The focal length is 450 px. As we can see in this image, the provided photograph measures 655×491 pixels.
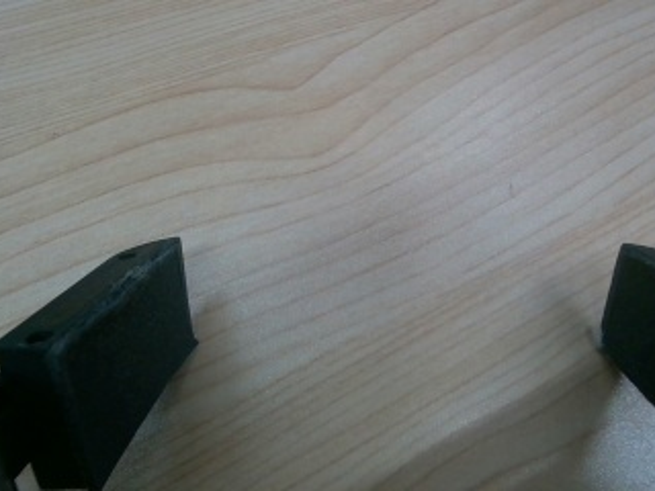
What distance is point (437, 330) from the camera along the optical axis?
0.097 m

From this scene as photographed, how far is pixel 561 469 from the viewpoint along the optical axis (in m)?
0.084

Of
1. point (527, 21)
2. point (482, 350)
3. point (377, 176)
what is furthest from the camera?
point (527, 21)

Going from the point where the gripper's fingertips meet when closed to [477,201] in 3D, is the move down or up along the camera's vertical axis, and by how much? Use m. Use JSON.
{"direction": "up", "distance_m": 0.019}

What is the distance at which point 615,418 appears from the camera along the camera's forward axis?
0.286 ft

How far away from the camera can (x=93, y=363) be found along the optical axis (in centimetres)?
6.3

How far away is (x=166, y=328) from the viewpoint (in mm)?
81

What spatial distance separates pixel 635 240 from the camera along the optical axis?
10.4 cm

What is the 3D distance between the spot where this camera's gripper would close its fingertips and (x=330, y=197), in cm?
2.5

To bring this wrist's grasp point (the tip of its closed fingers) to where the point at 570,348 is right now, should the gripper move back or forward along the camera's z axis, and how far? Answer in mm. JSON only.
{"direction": "back", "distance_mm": 19}

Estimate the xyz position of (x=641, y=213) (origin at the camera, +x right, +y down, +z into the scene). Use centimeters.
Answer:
(7.9, -0.8, 10.7)

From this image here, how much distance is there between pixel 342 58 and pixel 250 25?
0.107 feet

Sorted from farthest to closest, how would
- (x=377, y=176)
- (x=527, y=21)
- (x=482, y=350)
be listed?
(x=527, y=21) > (x=377, y=176) > (x=482, y=350)

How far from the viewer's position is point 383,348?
0.096 meters

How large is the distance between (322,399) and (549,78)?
11.1 cm

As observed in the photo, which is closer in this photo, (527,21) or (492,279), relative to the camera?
(492,279)

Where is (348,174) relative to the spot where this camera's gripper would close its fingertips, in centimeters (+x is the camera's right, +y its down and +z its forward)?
(-1.1, -2.6, 0.3)

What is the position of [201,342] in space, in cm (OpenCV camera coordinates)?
(-2.7, 2.1, 9.9)

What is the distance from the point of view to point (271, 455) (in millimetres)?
89

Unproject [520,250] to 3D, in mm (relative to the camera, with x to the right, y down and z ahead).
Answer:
(47, 1, 105)

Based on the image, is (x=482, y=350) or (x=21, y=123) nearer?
(x=482, y=350)

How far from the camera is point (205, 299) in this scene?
103 millimetres

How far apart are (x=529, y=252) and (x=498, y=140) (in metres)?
0.034

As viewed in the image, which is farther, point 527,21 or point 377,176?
point 527,21

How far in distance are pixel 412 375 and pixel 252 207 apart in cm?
5.6

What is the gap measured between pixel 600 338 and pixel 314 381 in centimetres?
6.4

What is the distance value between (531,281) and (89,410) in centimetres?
9.0
